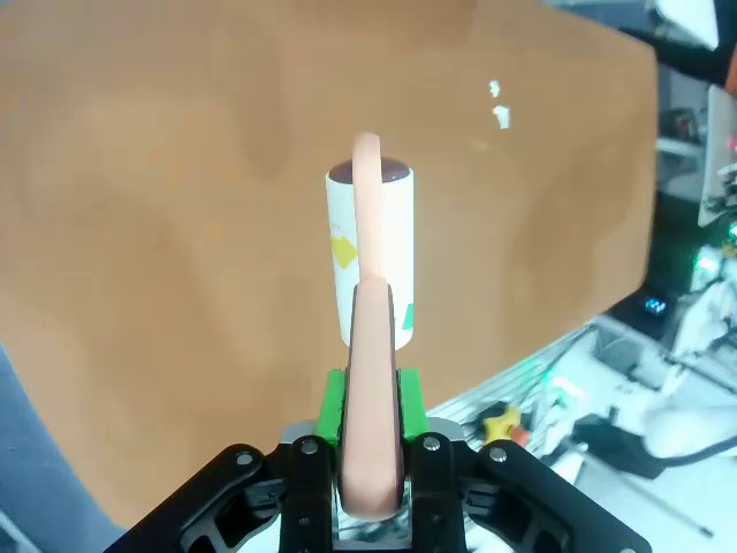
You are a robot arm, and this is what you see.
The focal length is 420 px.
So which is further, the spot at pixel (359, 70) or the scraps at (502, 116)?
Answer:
The scraps at (502, 116)
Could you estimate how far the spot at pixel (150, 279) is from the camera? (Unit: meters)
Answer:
Roughly 0.349 m
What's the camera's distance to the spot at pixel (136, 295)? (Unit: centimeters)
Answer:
Roughly 34.6 cm
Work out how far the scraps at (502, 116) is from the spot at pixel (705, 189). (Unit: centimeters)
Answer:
Roughly 142.1 cm
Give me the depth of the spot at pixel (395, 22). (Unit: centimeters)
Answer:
Roughly 38.5 cm
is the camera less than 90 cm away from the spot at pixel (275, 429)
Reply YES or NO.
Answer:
YES
